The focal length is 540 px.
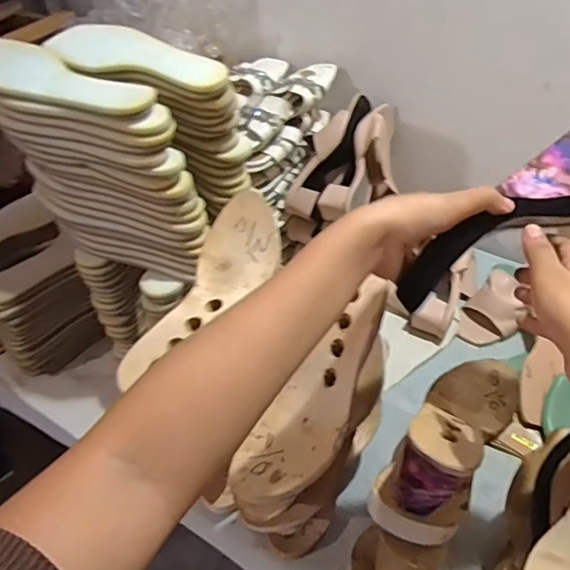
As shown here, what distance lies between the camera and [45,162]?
61.8cm

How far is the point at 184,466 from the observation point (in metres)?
0.29

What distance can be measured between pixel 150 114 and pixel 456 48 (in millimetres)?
526

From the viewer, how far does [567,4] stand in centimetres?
72.8

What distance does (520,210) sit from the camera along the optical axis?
0.41 meters

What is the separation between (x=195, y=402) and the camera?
29.4cm

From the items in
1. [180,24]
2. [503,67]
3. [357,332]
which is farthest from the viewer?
[180,24]

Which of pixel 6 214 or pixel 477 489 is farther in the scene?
pixel 6 214

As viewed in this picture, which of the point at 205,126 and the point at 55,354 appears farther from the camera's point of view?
the point at 55,354

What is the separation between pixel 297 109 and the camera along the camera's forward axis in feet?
2.92

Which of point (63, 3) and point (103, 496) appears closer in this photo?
point (103, 496)

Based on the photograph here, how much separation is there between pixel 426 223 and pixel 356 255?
0.06 metres

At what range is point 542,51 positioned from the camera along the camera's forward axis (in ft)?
2.55

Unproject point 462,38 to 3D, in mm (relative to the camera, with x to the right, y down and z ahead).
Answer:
(274, -380, 814)

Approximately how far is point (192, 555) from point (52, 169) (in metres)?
0.97

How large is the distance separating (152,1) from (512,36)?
0.57 m

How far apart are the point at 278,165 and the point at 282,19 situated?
0.851ft

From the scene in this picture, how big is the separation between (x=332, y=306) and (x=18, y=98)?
42.1 centimetres

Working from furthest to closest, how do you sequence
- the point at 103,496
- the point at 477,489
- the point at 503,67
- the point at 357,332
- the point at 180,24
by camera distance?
1. the point at 180,24
2. the point at 503,67
3. the point at 477,489
4. the point at 357,332
5. the point at 103,496

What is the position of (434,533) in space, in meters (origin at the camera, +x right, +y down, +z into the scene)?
(0.126, 0.208, 0.450)

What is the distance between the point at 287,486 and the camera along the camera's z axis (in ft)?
1.62

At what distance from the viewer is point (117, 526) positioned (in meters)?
0.25

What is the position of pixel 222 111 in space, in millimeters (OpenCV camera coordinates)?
(-70, -197, 610)
